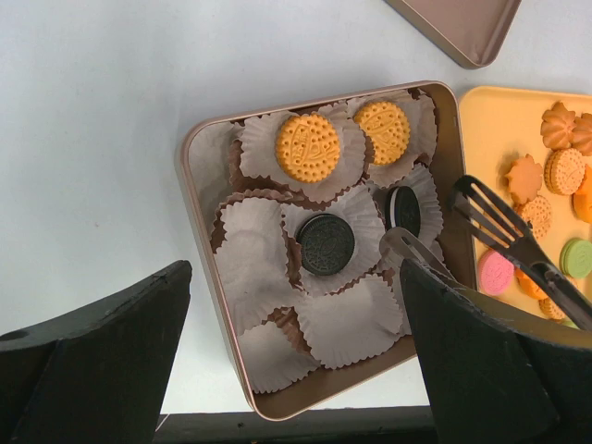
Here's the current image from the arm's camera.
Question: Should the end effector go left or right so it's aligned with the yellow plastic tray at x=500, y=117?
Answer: I'm going with right.

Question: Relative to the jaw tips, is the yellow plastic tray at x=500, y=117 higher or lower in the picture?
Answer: In the picture, the yellow plastic tray at x=500, y=117 appears higher than the jaw tips.

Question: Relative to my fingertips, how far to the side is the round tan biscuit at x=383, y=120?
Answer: 6.5 centimeters right to line up with the round tan biscuit at x=383, y=120.

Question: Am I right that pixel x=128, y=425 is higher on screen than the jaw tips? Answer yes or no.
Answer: No.

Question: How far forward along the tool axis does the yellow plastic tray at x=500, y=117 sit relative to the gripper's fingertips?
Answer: Close to 20.4 centimeters.

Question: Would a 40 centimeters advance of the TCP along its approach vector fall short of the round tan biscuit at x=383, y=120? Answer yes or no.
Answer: no

